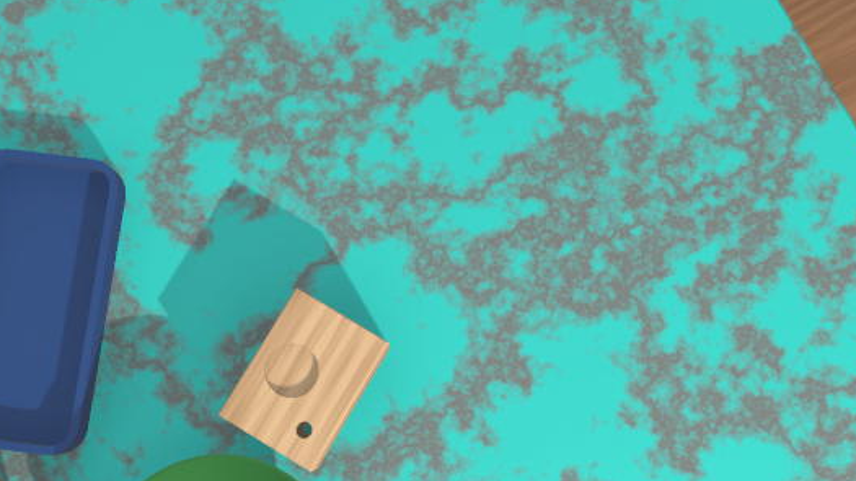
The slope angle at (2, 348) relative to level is 0°.
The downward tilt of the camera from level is 81°.
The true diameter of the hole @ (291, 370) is 2.2 cm.
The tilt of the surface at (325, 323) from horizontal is 0°.
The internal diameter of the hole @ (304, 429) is 0.7 cm.
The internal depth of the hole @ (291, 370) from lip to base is 0.3 cm.
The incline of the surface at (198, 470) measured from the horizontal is 60°.
